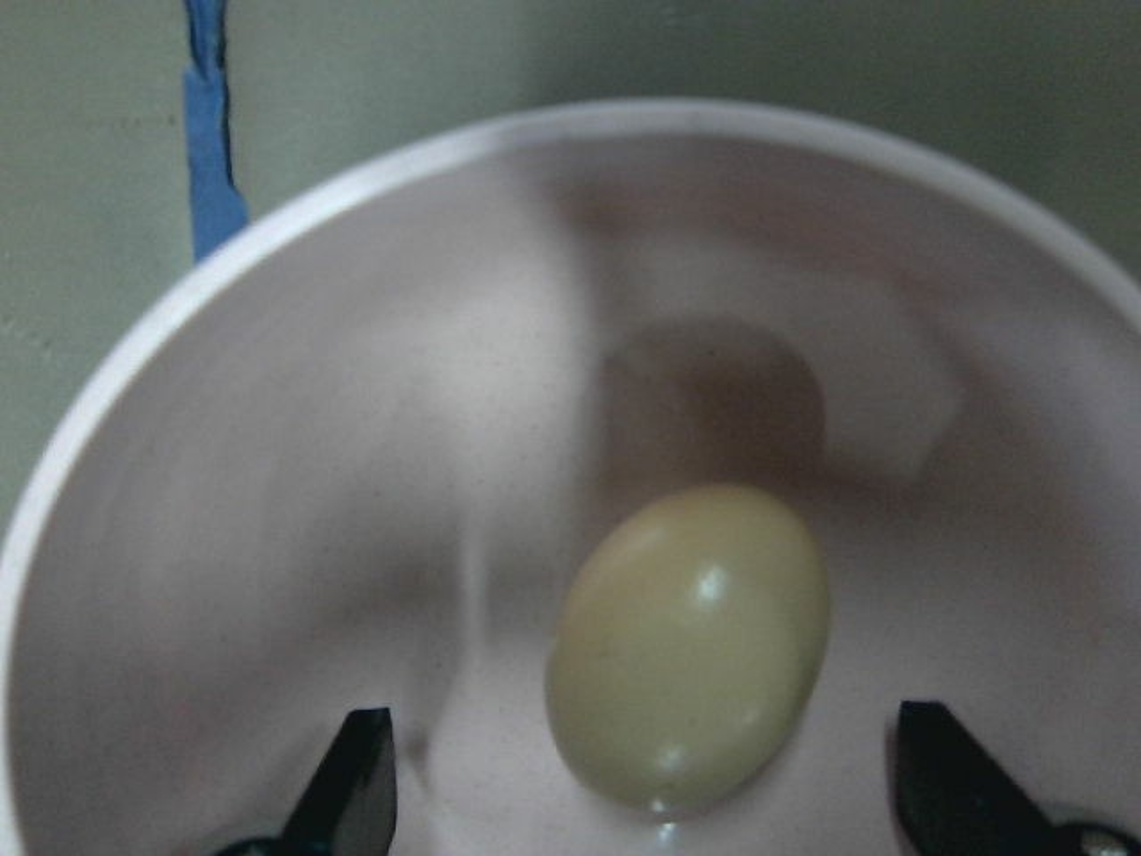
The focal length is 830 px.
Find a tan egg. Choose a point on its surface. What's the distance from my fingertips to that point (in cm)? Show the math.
Where the fingertips would meet: pixel (639, 727), depth ≈ 16.0 cm
Tan egg: pixel (690, 637), depth ≈ 13.1 cm
Ahead = object depth - fingertip depth = 13.1 - 16.0 = -2.9 cm
Right of the fingertips ≈ 0.6 cm
Down from the fingertips ≈ -2.5 cm
Straight-line distance = sqrt(ahead^2 + right^2 + down^2) = sqrt((-2.9)^2 + 0.6^2 + (-2.5)^2) = 3.9 cm
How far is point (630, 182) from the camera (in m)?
0.111
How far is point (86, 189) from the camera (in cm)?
14.6
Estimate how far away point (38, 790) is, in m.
0.100
